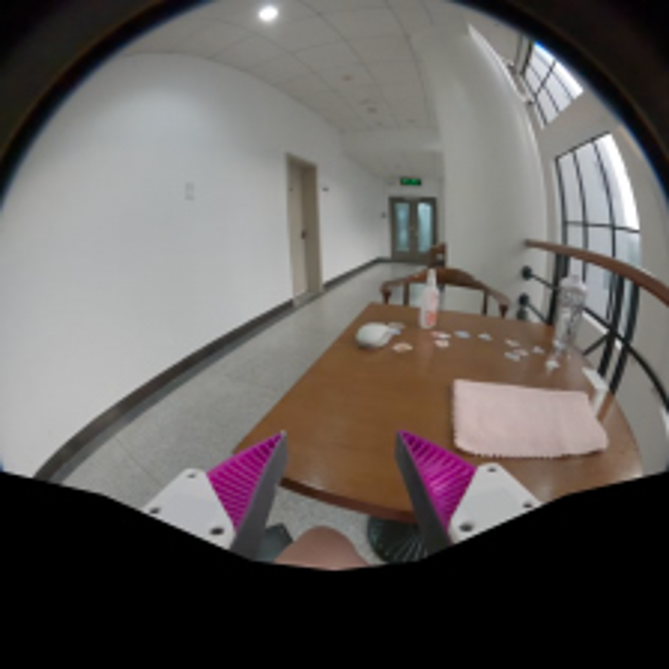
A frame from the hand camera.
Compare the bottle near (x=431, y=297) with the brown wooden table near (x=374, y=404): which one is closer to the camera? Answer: The brown wooden table
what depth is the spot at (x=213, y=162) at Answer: 1.79 m
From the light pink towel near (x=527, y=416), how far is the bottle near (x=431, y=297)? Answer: 0.40 m
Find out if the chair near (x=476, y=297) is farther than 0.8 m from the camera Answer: Yep
